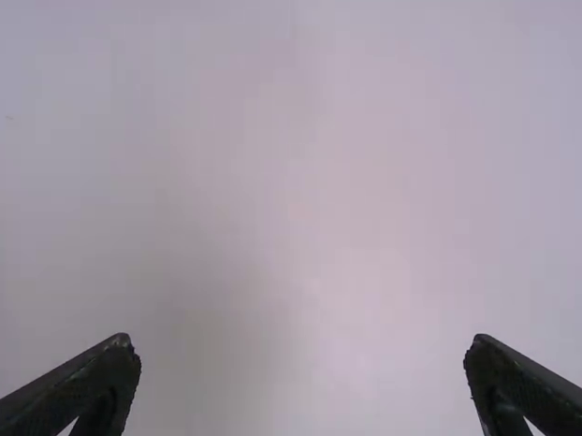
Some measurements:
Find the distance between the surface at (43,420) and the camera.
Around 0.062 meters.
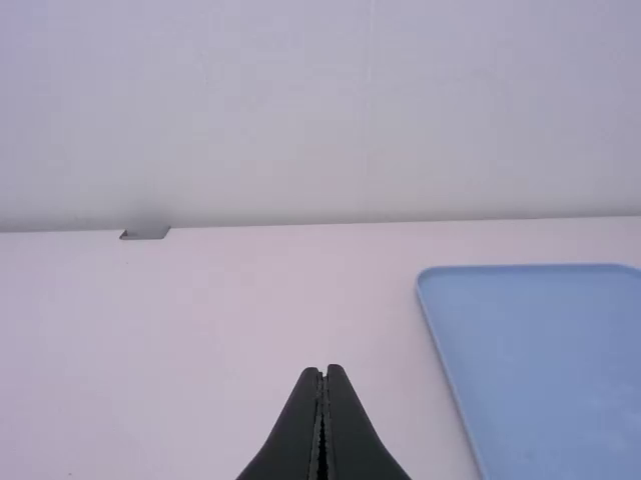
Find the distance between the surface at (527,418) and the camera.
Around 0.298 meters.
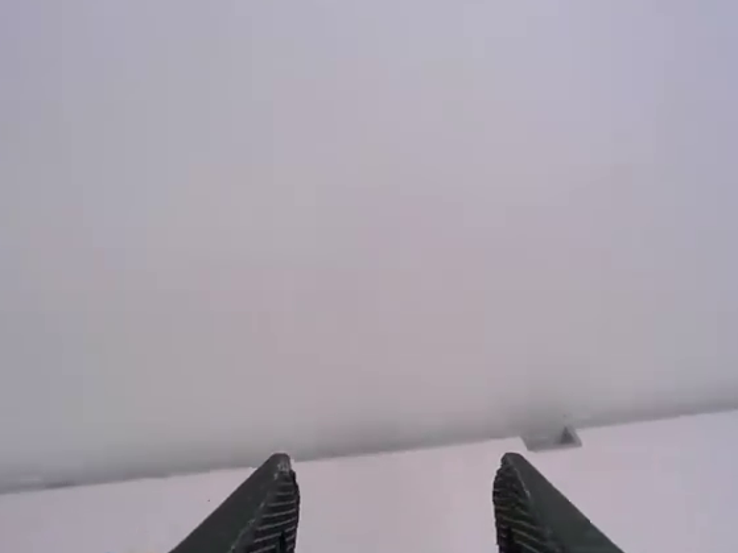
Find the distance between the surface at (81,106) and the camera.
Around 0.475 meters.
